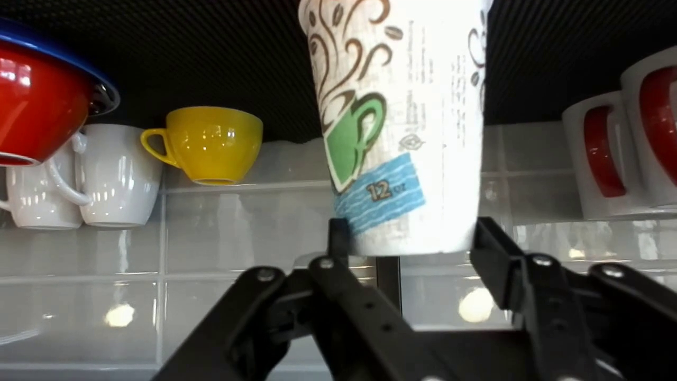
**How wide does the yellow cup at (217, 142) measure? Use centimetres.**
Maybe 7.3 centimetres.

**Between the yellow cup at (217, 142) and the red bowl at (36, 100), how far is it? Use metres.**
About 0.147 metres, straight-line.

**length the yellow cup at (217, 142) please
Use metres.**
0.113 metres.

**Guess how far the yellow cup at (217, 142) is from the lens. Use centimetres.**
The yellow cup at (217, 142) sits about 35.7 centimetres away.

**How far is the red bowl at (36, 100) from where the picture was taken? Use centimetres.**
About 22.5 centimetres.

